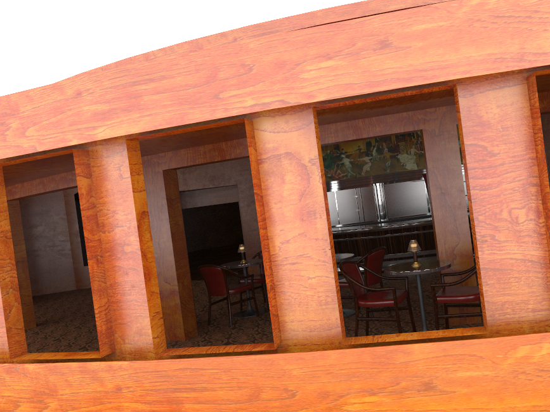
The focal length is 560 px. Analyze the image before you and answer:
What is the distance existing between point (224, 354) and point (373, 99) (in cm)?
191

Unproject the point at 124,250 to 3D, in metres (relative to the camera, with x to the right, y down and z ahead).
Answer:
(-1.05, 0.31, 3.96)

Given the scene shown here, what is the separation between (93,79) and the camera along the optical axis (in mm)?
3706

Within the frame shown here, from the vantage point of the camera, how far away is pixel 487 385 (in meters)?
3.13

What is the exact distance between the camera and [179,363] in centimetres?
361

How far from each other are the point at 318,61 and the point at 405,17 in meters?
0.55

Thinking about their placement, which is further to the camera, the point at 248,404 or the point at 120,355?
the point at 120,355

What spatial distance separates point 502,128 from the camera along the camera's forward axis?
3277mm

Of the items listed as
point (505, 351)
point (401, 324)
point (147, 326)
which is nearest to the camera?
point (505, 351)

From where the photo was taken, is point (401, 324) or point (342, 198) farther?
point (342, 198)

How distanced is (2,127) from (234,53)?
1.82 metres

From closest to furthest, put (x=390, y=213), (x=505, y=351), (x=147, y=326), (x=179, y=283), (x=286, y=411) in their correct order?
(x=505, y=351)
(x=286, y=411)
(x=147, y=326)
(x=179, y=283)
(x=390, y=213)

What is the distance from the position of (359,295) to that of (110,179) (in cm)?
286

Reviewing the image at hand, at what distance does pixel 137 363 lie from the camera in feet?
12.2

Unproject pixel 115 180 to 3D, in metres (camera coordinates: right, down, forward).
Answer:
(-1.11, -0.18, 3.95)

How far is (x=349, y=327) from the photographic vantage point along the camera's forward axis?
6.29 meters

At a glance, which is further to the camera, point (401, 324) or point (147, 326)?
point (401, 324)

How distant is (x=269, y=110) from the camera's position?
3.58 meters

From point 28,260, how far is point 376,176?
29.4 feet

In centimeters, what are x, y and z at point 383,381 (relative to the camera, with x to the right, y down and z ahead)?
(63, 102, 326)

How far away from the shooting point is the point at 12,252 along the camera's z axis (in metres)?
4.34

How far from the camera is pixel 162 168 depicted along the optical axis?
22.1ft

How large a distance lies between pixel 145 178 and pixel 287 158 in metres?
3.68
